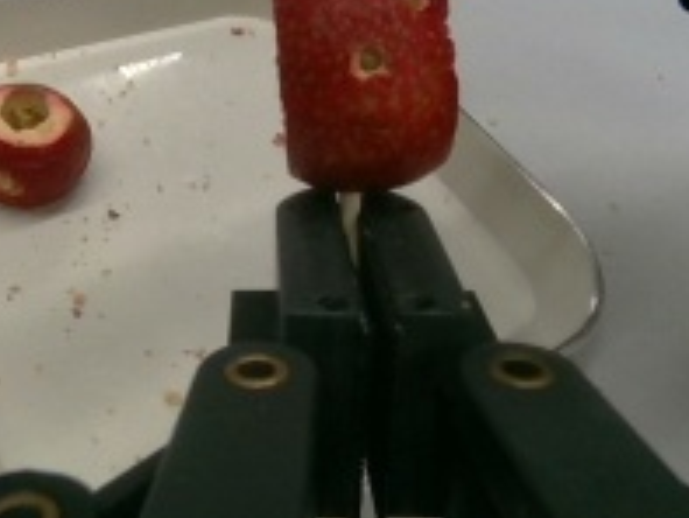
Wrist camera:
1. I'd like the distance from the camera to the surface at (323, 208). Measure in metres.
0.092
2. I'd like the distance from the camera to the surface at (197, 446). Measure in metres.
0.060
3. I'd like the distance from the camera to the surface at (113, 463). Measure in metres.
0.140
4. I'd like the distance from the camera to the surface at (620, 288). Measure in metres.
0.217
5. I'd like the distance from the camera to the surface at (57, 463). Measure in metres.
0.136
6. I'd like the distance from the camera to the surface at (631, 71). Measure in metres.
0.293
